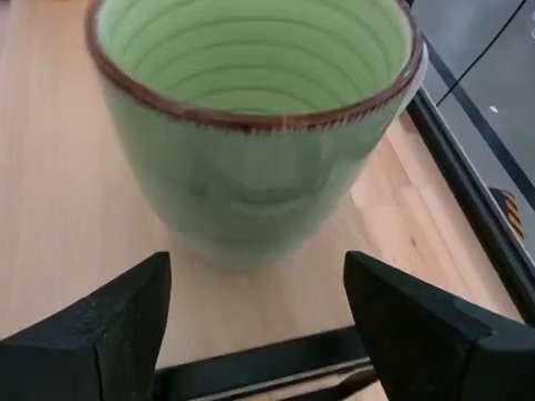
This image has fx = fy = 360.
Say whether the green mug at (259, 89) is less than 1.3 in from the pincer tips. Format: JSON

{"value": false}

